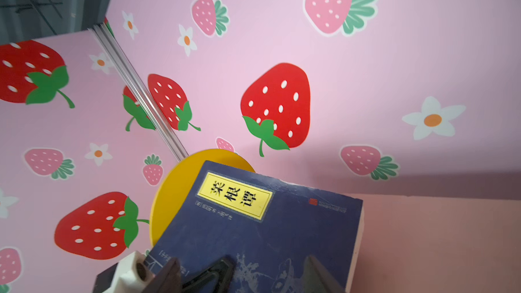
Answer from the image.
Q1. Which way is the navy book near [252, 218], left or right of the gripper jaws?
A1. right

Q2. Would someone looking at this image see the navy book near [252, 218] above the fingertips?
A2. yes

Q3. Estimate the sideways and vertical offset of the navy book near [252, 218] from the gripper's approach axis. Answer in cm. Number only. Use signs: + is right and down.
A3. [1.1, 4.4]

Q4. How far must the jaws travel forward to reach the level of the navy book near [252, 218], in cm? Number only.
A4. 8.0

